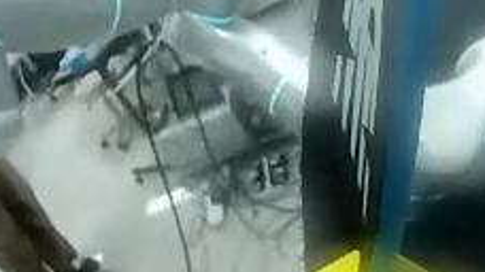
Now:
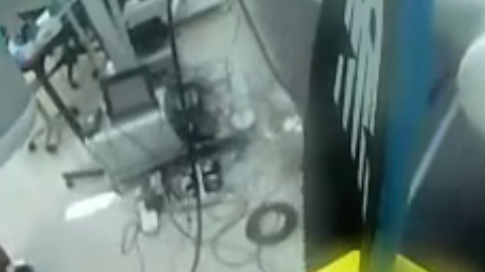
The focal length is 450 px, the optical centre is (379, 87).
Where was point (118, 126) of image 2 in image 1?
[183, 122]
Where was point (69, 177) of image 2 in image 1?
[138, 173]
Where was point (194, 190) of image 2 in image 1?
[261, 183]
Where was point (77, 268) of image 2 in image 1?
[142, 262]
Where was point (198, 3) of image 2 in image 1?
out of view
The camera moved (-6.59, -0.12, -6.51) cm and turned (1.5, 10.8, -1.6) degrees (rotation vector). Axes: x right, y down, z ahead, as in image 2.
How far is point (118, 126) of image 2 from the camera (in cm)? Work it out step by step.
In image 1: (183, 122)
Lens distortion: too large to triangulate
Depth: about 173.0 cm
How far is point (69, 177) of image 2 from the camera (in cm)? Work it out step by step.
In image 1: (138, 173)
Lens distortion: too large to triangulate
Depth: about 195.8 cm
